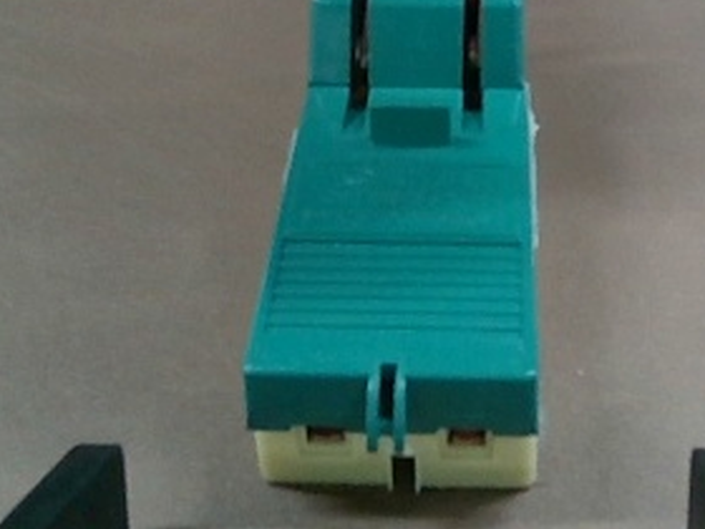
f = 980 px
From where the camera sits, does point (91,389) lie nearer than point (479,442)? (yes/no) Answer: No.
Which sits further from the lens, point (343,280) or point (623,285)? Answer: Point (623,285).
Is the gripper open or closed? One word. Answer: Open
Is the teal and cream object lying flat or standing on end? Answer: Lying flat
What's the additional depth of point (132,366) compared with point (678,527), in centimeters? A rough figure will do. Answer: 3 cm.
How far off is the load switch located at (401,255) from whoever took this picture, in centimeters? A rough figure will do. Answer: 16 cm.
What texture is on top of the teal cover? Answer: It has a panel of raised horizontal ridges.
